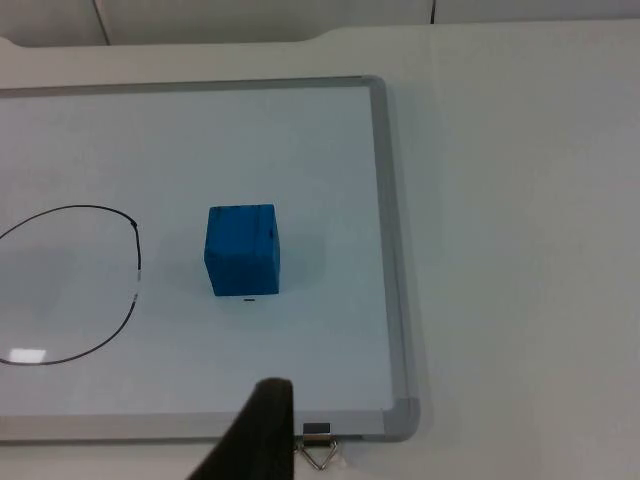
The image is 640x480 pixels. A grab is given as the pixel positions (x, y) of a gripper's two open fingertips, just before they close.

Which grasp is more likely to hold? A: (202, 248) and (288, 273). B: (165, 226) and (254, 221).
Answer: A

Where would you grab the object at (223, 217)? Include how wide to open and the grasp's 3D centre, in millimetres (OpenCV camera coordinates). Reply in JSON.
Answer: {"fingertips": [[199, 257], [292, 254]], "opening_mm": 70, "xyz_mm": [-55, -1, 459]}

